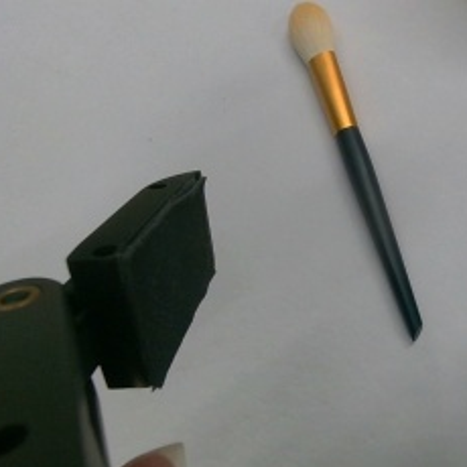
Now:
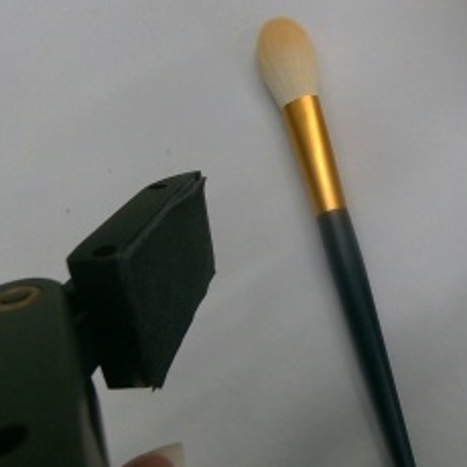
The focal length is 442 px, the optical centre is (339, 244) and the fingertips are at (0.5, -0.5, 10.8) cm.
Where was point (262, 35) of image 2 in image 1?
[292, 13]
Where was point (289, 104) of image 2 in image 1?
[313, 58]
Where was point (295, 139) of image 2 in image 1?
[318, 83]
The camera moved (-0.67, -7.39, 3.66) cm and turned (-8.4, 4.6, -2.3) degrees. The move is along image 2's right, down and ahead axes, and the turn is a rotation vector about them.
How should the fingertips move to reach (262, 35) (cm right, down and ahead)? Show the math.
In image 1: (292, 13)
Lens distortion: small
Corrected for the turn = (292, 13) rotated by (8.4, -4.6, 2.3) degrees = (261, -83)
Shift in y = -83 - 35 = -118 px
Pixels from centre = -83 - 244 = -327 px
Depth = (focal length * move down - pixels from centre * move ahead) / shift = (442 * (-7.39) - (-327) * 3.66) / (-118) = (-3266.38 - (-1196.82)) / (-118) = -2069.56 / (-118) = 17.5 cm
Right of the camera = (x - centre x) * depth / focal length = (262 - 339) * 17.5 / 442 = -3.0 cm
Down from the camera = (y - centre y) * depth / focal length = (35 - 244) * 17.5 / 442 = -8.3 cm
From the fingertips = (right, down, depth) - fingertips = (-3.0, -8.3, 17.5) - (0.5, -0.5, 10.8) = (-3.5, -7.8, 6.7) cm
Between the fingers? no
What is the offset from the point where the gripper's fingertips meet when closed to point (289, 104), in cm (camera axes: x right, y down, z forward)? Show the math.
In image 1: (313, 58)
Lens distortion: small
Corrected for the turn = (313, 58) rotated by (8.4, -4.6, 2.3) degrees = (283, -28)
Shift in y = -28 - 104 = -132 px
Pixels from centre = -28 - 244 = -272 px
Depth = (focal length * move down - pixels from centre * move ahead) / shift = (442 * (-7.39) - (-272) * 3.66) / (-132) = (-3266.38 - (-995.52)) / (-132) = -2270.86 / (-132) = 17.2 cm
Right of the camera = (x - centre x) * depth / focal length = (289 - 339) * 17.2 / 442 = -1.9 cm
Down from the camera = (y - centre y) * depth / focal length = (104 - 244) * 17.2 / 442 = -5.4 cm
From the fingertips = (right, down, depth) - fingertips = (-1.9, -5.4, 17.2) - (0.5, -0.5, 10.8) = (-2.4, -4.9, 6.4) cm
Between the fingers? no
